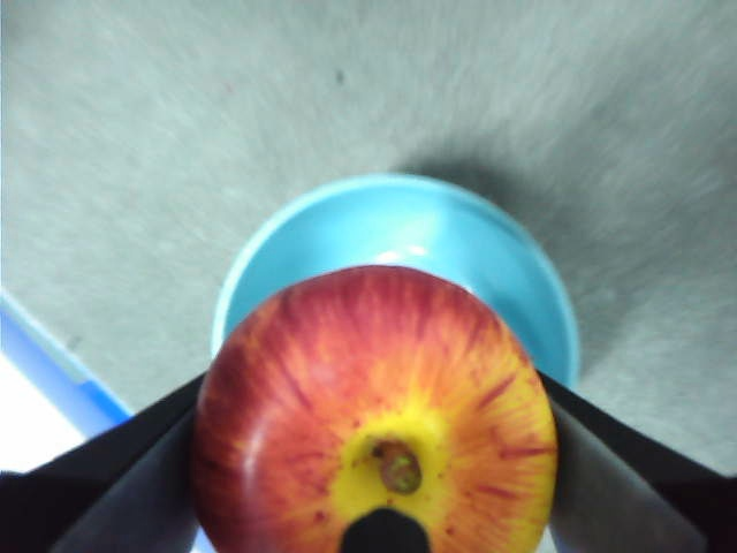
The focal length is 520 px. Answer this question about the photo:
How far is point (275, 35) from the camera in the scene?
0.222 meters

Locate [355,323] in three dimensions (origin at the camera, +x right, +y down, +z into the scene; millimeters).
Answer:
(-4, 8, 86)

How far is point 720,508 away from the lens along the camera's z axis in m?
0.064

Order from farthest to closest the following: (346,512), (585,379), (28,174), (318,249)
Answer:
(28,174), (585,379), (318,249), (346,512)

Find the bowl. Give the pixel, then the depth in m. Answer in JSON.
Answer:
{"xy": [484, 259], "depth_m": 0.197}

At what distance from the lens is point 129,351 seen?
249 millimetres

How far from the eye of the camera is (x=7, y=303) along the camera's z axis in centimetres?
25.4

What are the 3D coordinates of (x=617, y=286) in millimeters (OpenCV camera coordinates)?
(99, 5, 216)

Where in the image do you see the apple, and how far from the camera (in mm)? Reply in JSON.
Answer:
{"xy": [374, 408], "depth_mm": 82}

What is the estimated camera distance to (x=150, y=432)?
0.298 ft

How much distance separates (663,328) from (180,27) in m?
0.242

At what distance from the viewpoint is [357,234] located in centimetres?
20.4

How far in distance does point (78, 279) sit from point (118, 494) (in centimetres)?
20.2

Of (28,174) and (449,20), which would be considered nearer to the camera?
(449,20)

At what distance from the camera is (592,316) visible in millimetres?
219

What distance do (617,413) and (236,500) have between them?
18.9 cm

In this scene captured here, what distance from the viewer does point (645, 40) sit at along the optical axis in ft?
0.669

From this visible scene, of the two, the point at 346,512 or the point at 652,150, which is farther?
the point at 652,150

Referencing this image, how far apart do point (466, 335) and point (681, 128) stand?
0.171 meters
